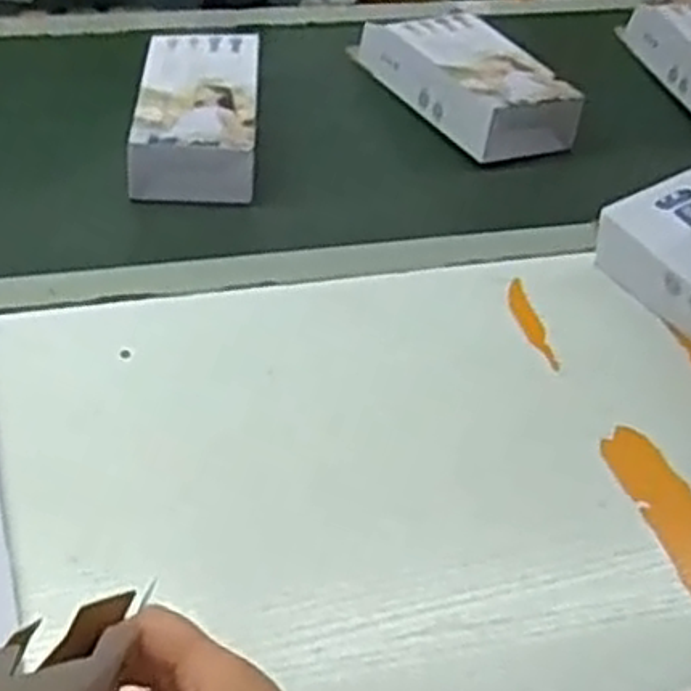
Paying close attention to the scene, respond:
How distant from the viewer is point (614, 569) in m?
0.586

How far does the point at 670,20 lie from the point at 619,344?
43.8 centimetres

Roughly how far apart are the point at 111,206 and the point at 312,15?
0.304 meters

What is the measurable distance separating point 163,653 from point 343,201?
0.492 meters

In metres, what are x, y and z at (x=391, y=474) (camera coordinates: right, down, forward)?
(0.028, 0.078, 0.641)

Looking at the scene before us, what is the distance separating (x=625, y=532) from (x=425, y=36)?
0.520 metres

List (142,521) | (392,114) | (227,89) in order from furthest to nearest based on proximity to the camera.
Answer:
(392,114), (227,89), (142,521)

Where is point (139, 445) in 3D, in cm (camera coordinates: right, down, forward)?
(-12.4, 6.0, 62.7)

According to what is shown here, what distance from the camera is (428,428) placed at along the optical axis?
666mm

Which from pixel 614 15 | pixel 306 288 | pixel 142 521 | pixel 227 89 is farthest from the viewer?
pixel 614 15

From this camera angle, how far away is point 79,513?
58.6cm

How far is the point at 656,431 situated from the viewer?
66.9cm

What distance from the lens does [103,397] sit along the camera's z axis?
0.648m

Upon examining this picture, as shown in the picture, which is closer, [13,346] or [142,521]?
[142,521]

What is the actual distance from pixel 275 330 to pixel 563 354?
0.631 ft

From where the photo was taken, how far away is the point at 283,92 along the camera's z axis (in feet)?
3.031

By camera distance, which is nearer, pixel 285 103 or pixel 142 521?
pixel 142 521

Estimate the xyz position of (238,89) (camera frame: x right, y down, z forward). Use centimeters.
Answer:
(-8.6, -20.7, 83.7)

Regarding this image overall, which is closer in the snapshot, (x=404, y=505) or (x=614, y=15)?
(x=404, y=505)

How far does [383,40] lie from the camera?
3.140 feet

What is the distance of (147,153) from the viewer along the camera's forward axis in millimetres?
782

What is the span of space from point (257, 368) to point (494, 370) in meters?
0.156

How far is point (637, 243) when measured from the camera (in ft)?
2.385
